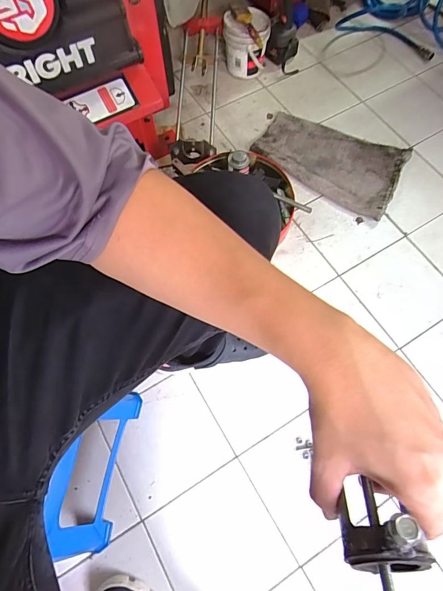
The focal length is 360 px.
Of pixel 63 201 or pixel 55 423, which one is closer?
pixel 63 201

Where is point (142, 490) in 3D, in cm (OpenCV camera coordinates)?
(-14.3, 35.3, 65.5)

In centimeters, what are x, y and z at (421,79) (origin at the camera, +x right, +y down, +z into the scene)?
(60.1, -64.8, 108.7)

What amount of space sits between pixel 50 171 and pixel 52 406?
0.218 metres

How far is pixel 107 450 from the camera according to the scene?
68.3cm

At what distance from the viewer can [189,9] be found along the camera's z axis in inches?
34.78

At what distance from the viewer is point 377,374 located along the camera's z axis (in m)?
0.210

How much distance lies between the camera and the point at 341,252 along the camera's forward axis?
0.851 metres

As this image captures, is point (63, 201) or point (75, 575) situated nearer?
point (63, 201)

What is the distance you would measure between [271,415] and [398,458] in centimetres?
52.6

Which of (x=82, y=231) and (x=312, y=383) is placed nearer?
(x=312, y=383)

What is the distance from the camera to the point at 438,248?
0.857 meters

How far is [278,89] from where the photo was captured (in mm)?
1069

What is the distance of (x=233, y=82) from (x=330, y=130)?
0.339 m

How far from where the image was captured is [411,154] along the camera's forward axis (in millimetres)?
938

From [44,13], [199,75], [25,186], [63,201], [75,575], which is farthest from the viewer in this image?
[199,75]

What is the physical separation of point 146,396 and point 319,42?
3.859 feet

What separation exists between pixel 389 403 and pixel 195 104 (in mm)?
1042

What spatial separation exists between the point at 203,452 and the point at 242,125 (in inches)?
32.37

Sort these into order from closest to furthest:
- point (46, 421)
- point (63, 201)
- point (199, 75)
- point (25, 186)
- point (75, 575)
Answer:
1. point (25, 186)
2. point (63, 201)
3. point (46, 421)
4. point (75, 575)
5. point (199, 75)

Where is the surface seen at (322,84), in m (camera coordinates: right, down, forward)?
(0.300, -0.625, 1.073)

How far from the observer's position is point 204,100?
1.040 metres

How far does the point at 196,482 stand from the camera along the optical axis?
2.171 feet
